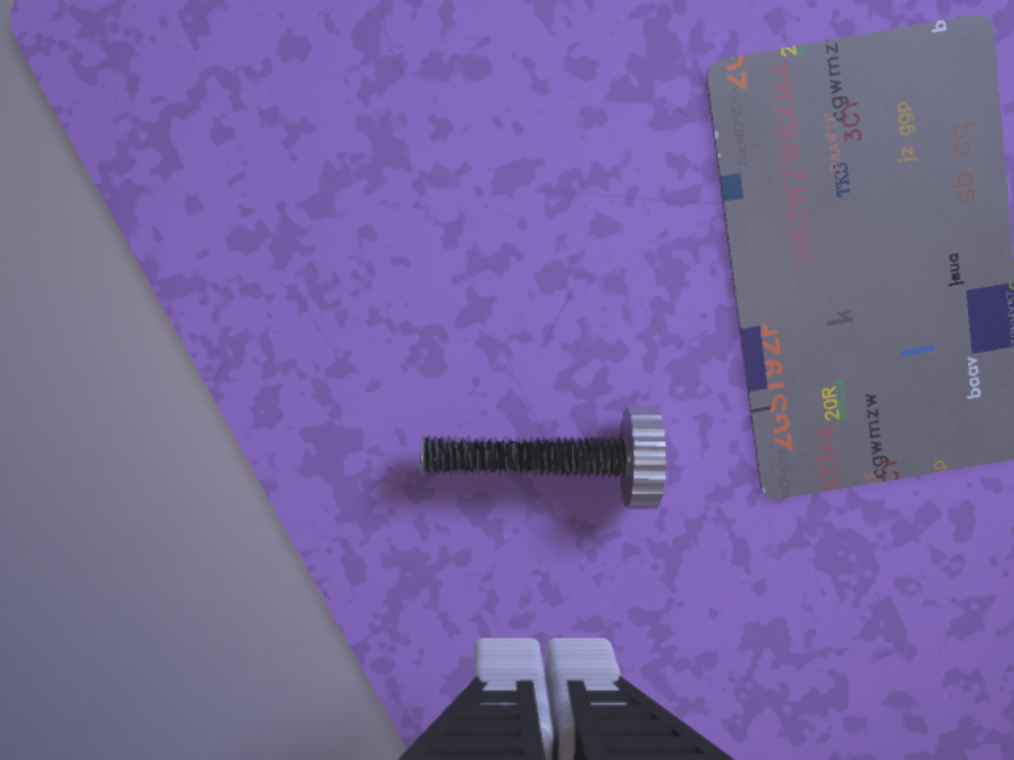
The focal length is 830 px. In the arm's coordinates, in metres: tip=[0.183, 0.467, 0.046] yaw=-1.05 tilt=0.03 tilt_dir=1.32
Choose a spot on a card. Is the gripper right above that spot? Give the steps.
Card: at (870, 254)
Spot straight below the gripper: (531, 581)
Gap right in the image ≈ 0.064 m
Gap up in the image ≈ 0.068 m
Image right, in the arm's axes = (cos(yaw), sin(yaw)) = (cos(-1.05), sin(-1.05)) = (0.498, -0.867)
Image up, in the arm's axes = (-sin(yaw), cos(yaw)) = (0.867, 0.498)
Move = gap right * image right + gap up * image up = 0.064 * (0.498, -0.867) + 0.068 * (0.867, 0.498) = (0.091, -0.022) m
Target = tip + move = (0.183, 0.467) + (0.091, -0.022) = (0.274, 0.445) m
Length of the move = sqrt(0.091^2 + (-0.022)^2) = 0.094 m
Lined up (within 0.02 m)? 0.094 >= 0.02, so no
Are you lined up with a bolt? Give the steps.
Bolt: at (567, 456)
Spot straight below the gripper: (531, 581)
Gap right in the image ≈ 0.005 m
Gap up in the image ≈ 0.029 m
Image right, in the arm's axes = (cos(yaw), sin(yaw)) = (cos(-1.05), sin(-1.05)) = (0.498, -0.867)
Image up, in the arm's axes = (-sin(yaw), cos(yaw)) = (0.867, 0.498)
Move = gap right * image right + gap up * image up = 0.005 * (0.498, -0.867) + 0.029 * (0.867, 0.498) = (0.028, 0.010) m
Target = tip + move = (0.183, 0.467) + (0.028, 0.010) = (0.211, 0.477) m
Length of the move = sqrt(0.028^2 + 0.010^2) = 0.030 m
Lined up (within 0.02 m)? 0.030 >= 0.02, so no
